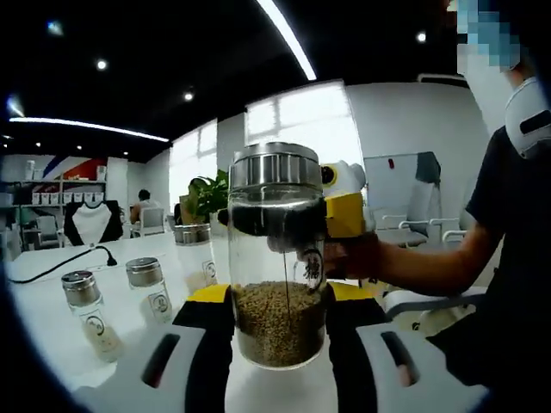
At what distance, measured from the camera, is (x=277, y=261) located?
8.2 cm

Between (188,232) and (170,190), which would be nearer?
(188,232)

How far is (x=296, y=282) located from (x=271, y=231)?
28mm

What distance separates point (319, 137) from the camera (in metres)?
2.351

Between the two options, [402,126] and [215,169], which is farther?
[215,169]

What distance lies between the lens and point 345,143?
2.210 meters

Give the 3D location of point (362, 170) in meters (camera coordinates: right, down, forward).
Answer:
(0.105, -0.045, 0.217)

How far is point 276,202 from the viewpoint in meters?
0.084

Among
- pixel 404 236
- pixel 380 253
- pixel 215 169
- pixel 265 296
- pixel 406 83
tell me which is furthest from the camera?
pixel 215 169

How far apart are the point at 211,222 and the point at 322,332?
0.898 meters

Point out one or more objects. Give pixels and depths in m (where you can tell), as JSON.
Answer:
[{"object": "white table", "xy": [43, 343]}, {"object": "black cable", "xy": [53, 268]}, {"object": "seasoning bottle", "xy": [275, 257], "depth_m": 0.082}]

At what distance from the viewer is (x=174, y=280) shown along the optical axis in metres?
0.305

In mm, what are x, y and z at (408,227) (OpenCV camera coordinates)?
(1205, 208, 1404)

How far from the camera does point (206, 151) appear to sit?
3216 millimetres

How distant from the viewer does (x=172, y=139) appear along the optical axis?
3610 mm

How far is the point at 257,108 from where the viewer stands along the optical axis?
2733 mm

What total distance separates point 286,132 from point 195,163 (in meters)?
2.029

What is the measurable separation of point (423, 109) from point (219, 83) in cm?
310.5
